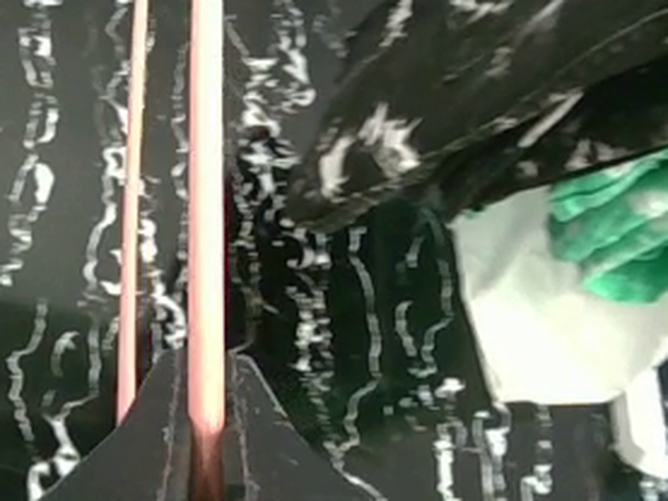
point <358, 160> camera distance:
51.8 centimeters.
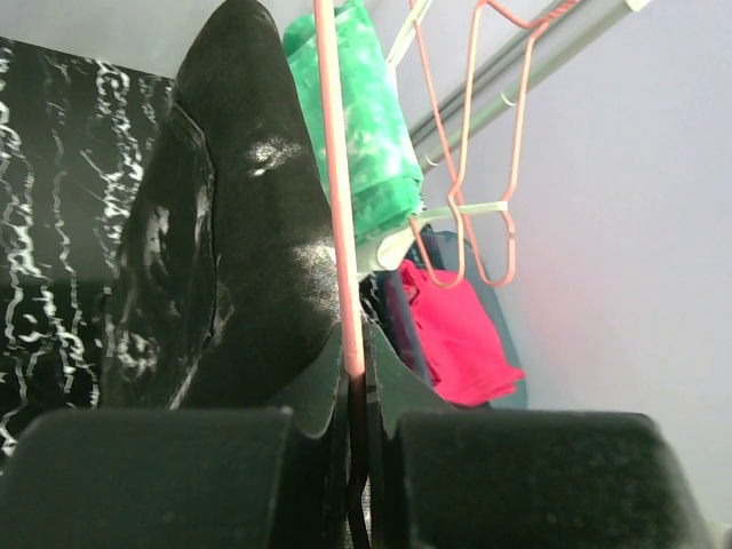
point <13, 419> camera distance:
43.1 centimeters.
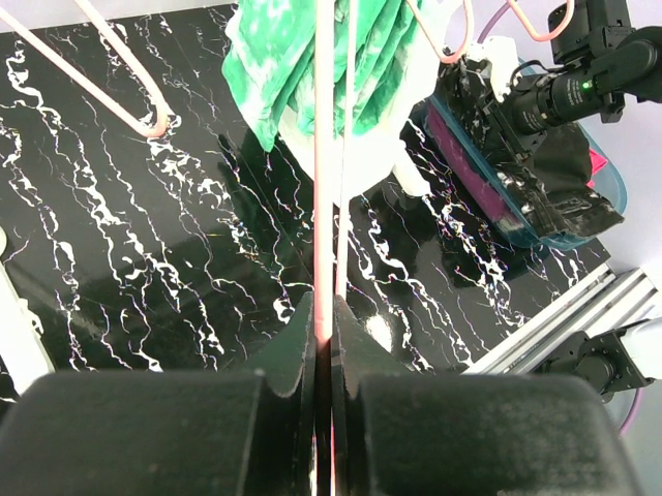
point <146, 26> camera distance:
61.7 centimeters.
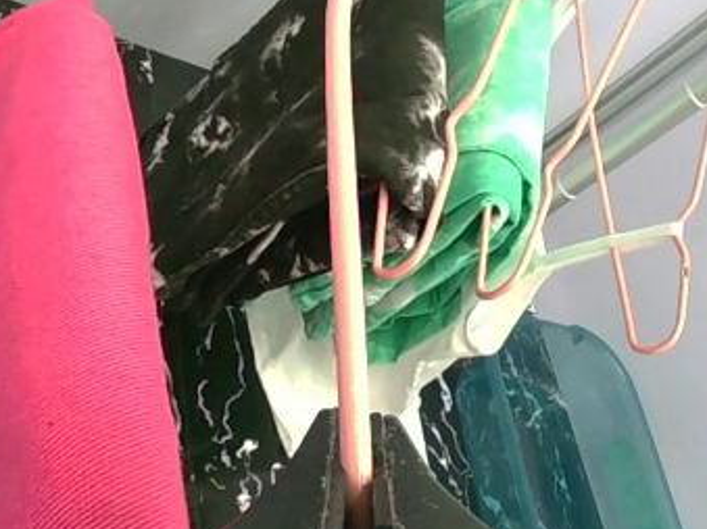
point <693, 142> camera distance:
94.1 centimeters.
